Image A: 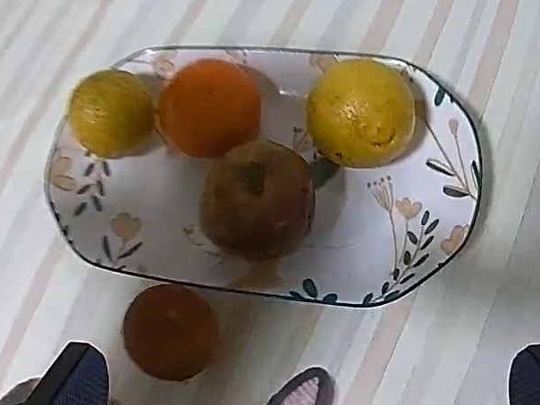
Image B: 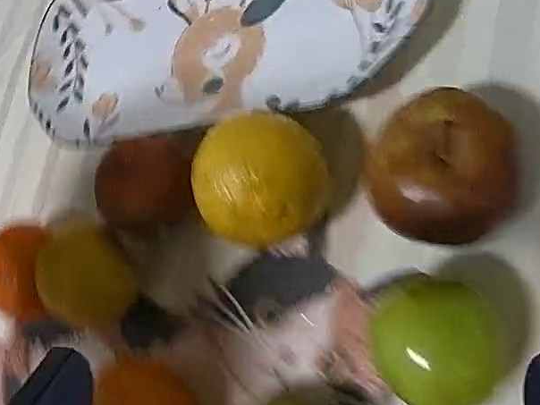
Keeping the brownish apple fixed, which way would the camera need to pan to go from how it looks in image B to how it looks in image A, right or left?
right
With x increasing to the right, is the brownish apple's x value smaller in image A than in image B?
yes
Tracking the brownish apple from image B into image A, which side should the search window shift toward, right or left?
left
